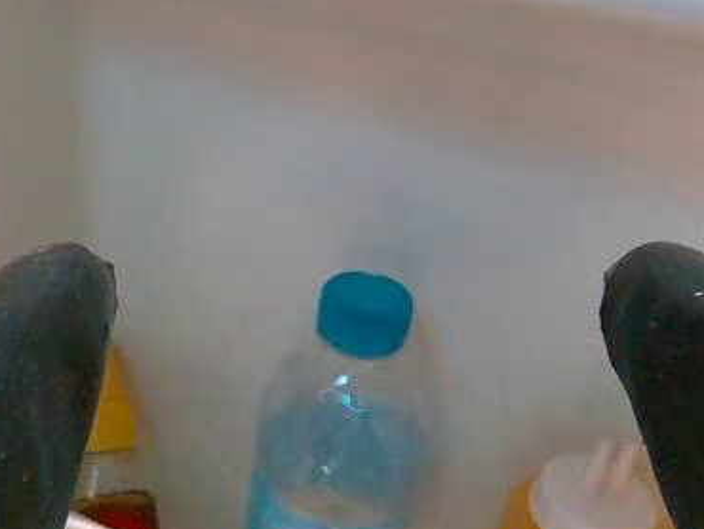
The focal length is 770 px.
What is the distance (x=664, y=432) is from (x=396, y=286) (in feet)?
0.520

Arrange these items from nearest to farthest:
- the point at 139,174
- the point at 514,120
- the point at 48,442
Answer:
the point at 48,442, the point at 514,120, the point at 139,174

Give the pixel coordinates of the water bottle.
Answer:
(339, 488)

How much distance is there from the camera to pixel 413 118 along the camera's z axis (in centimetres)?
23.3

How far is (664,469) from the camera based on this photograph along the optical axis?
9.0 cm

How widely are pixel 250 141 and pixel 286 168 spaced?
0.050 ft

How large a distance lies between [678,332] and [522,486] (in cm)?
18.0

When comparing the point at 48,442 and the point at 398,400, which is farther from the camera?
the point at 398,400

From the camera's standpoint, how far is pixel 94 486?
330 mm

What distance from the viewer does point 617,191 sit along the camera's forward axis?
0.728 ft

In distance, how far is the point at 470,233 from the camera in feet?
0.803

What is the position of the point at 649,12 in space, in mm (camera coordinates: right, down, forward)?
(58, -49, 151)

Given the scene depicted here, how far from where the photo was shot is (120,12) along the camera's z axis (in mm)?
246

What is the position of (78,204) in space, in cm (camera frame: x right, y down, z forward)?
(-10.6, -2.3, 29.2)

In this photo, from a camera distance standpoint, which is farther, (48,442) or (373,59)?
(373,59)

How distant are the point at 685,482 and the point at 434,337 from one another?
0.182 metres

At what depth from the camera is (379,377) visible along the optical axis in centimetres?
26.4

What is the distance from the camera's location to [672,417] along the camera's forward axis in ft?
0.289
